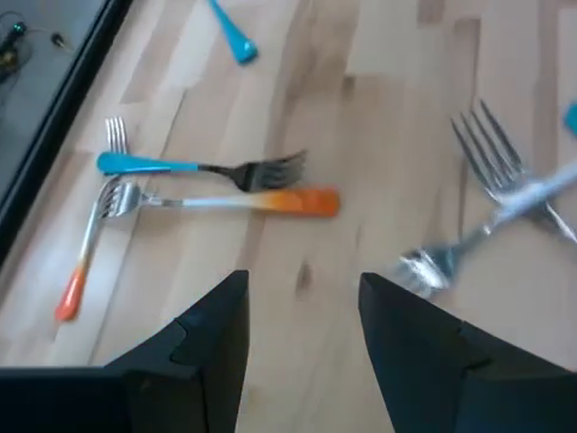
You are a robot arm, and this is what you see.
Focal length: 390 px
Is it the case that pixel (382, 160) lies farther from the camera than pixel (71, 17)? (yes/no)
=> no
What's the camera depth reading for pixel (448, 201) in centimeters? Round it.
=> 23 centimetres
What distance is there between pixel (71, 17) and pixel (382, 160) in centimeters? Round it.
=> 269 centimetres
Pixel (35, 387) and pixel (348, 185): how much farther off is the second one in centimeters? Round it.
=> 22 centimetres
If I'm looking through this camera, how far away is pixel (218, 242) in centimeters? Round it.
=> 27 centimetres
